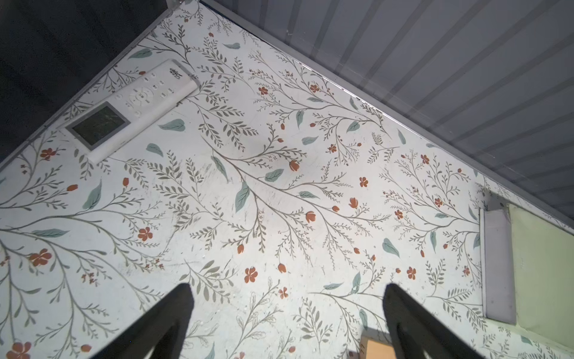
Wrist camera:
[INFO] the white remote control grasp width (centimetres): 5.4
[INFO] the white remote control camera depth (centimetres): 24.4
